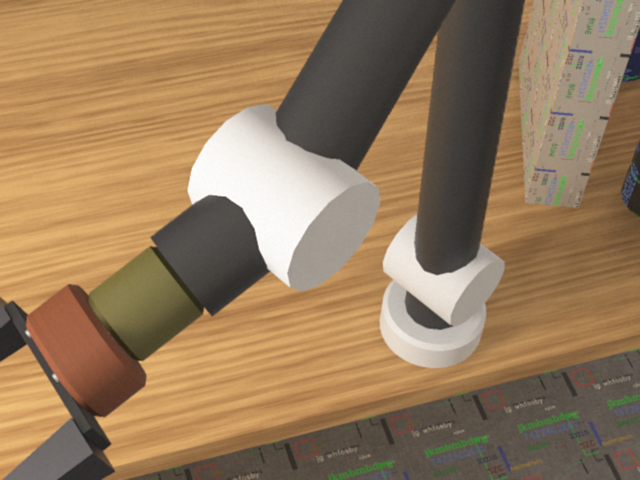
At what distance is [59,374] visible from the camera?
64.9cm

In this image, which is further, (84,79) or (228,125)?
(84,79)

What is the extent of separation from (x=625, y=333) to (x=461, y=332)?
165 mm

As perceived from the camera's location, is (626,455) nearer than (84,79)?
No

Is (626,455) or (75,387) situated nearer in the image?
(75,387)

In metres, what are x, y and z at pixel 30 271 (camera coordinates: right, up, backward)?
(-0.265, -0.029, -1.171)

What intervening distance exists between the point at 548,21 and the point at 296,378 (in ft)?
1.375

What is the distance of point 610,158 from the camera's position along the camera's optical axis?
1306 mm

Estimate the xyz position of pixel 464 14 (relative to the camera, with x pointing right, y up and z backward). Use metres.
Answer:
(0.092, 0.144, -0.819)

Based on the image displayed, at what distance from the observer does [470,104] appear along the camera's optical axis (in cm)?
88.2

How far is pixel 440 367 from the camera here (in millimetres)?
1128

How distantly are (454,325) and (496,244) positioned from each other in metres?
0.170

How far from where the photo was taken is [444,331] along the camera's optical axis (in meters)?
1.115

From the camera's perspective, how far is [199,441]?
1071 mm

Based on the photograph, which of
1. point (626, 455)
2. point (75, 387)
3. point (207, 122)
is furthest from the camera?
point (626, 455)

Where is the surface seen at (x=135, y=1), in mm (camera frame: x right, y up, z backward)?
(-204, 263, -1412)

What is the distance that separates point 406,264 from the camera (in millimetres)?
1069

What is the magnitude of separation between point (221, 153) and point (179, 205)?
56.9 centimetres

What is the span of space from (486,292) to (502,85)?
262 mm

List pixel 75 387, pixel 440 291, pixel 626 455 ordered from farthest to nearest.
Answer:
pixel 626 455
pixel 440 291
pixel 75 387

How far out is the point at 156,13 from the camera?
1.402 m

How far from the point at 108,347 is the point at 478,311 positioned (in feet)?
1.777

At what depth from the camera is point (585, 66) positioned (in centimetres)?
111.6
